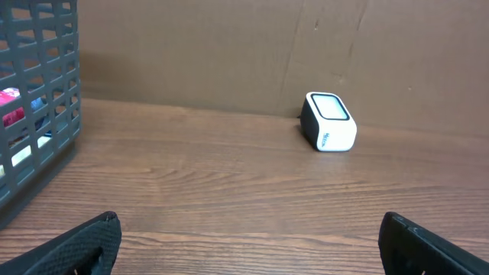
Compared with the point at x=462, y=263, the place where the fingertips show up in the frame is higher.
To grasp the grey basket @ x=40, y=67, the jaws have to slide left.
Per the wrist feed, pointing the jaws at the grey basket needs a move up.
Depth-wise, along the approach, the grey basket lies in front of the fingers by 215 millimetres.
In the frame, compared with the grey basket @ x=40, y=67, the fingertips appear lower.
